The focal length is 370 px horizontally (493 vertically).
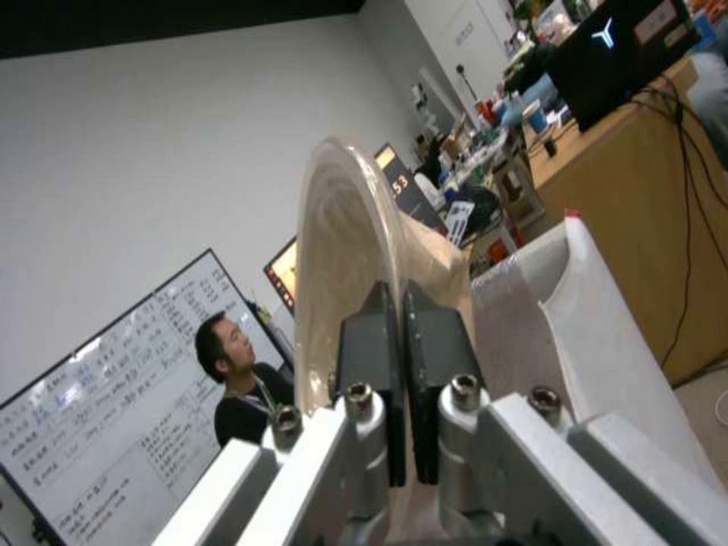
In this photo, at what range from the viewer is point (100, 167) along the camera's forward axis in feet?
8.862

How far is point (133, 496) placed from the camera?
196.2cm

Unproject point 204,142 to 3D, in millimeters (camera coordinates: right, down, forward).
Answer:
(-1457, -925, 3404)

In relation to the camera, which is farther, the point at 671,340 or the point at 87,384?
the point at 87,384

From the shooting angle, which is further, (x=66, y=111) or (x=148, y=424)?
(x=66, y=111)

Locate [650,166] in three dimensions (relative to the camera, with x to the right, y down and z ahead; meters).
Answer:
(0.924, -0.264, 1.180)

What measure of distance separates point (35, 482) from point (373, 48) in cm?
603.1

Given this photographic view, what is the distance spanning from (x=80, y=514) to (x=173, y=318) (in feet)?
3.166

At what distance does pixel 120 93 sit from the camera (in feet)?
10.032

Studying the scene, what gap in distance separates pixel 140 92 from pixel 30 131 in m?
0.885

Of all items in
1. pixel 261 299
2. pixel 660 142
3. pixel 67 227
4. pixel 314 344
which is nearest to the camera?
pixel 314 344

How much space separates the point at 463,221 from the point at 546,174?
1.086 feet

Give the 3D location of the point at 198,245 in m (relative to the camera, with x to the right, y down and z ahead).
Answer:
(-1.306, -0.184, 2.944)

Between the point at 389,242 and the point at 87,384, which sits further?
the point at 87,384

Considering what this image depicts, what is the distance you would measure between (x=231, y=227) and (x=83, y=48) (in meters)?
1.594

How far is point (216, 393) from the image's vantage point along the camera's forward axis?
2.477m

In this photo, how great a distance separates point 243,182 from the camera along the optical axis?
3.519 metres

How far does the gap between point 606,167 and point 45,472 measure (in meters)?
2.621

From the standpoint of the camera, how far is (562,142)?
144.8 centimetres

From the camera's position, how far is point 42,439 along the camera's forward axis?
1.840m

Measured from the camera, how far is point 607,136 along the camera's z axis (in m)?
1.205

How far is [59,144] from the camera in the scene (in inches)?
101.71

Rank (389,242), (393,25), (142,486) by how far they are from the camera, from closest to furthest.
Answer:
(389,242) → (142,486) → (393,25)
